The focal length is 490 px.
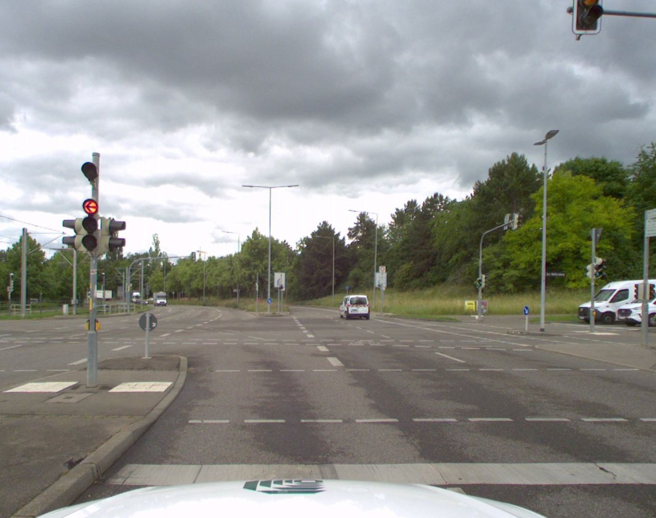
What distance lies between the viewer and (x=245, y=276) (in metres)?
60.8

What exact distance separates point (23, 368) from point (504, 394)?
31.6ft

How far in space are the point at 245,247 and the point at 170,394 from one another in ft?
209

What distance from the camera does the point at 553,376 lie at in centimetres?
949

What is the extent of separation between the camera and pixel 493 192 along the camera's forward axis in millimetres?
55220

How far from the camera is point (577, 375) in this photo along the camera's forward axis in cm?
958

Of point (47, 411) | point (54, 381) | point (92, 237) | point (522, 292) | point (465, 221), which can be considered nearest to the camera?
point (47, 411)

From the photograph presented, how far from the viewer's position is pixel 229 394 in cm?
741

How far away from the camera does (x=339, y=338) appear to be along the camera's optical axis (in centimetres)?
1818

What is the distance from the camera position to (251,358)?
11.7m

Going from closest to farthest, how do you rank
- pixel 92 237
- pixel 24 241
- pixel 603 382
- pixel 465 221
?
pixel 92 237, pixel 603 382, pixel 465 221, pixel 24 241

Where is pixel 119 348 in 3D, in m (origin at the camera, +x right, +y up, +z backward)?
(-6.30, -2.66, -13.88)

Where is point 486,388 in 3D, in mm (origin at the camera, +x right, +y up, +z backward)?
(2517, -2096, -8090)

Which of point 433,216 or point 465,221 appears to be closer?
point 465,221

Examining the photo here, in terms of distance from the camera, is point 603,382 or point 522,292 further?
point 522,292

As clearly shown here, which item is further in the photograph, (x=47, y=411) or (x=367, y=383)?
(x=367, y=383)

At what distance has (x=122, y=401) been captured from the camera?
668cm

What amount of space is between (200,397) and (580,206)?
47551mm

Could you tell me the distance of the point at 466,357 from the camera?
489 inches

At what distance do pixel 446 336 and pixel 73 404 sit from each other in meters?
15.8

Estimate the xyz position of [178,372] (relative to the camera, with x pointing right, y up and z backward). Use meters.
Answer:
(-3.03, -2.25, -9.35)

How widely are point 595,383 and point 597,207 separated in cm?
4559

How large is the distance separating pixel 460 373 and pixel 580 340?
9885 millimetres
